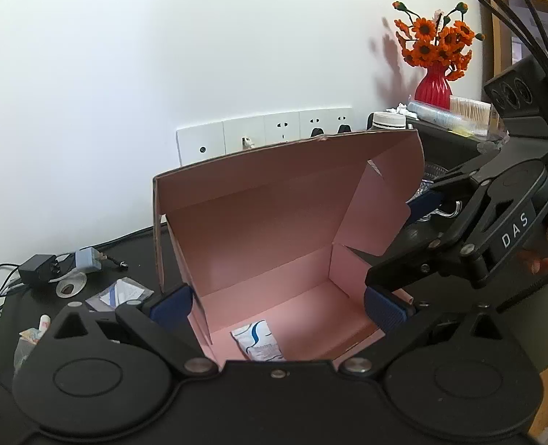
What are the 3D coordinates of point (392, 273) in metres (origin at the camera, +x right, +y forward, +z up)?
(0.065, 0.138, -0.028)

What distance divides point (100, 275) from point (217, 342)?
229 mm

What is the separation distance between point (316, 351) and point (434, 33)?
0.67 meters

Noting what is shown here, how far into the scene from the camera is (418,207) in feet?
0.71

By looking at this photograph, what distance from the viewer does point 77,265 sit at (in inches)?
12.51

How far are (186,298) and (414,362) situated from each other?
10.3 centimetres

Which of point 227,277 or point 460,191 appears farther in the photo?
point 227,277

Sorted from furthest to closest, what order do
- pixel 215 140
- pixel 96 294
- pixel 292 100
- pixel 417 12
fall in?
pixel 417 12
pixel 292 100
pixel 215 140
pixel 96 294

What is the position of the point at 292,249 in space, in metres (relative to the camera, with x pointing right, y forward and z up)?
(0.017, 0.248, -0.024)

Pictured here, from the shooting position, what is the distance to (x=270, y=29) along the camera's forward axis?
1.407 feet

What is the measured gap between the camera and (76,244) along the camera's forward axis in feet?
1.30

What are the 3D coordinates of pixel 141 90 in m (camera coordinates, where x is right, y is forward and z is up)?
(-0.215, 0.365, 0.213)

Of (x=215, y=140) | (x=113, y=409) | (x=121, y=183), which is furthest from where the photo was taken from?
(x=215, y=140)

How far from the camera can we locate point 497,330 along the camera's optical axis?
0.200ft

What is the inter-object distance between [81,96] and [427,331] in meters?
0.49

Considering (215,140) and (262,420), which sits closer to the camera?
(262,420)

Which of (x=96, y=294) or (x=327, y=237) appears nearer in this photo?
(x=327, y=237)

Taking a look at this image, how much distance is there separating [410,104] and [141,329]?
70.3cm

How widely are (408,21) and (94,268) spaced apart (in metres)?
0.98

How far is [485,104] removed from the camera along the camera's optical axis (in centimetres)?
42.2

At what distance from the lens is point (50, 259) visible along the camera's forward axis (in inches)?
12.52

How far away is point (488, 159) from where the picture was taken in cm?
16.6

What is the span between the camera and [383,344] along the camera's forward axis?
6.6cm
